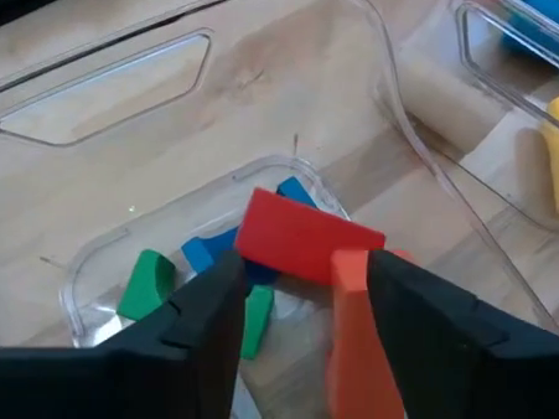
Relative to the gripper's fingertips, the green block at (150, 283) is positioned 0.062 m to the left, 0.039 m down and 0.056 m forward.
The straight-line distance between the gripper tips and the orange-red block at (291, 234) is 0.045 m.
